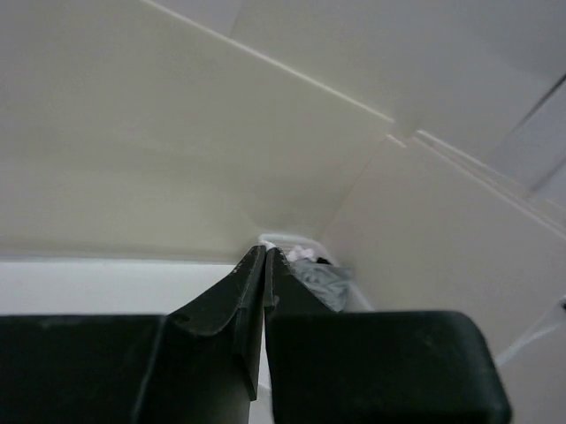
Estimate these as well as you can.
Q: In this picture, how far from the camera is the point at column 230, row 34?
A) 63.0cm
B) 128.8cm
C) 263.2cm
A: A
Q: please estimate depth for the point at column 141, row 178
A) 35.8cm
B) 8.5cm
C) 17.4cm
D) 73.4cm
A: D
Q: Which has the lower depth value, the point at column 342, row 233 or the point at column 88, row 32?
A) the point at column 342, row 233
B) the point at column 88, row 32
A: B
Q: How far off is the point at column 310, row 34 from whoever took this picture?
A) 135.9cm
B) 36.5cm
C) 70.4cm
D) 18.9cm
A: C
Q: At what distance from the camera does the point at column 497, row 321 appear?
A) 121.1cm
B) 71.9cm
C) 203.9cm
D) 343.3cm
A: B
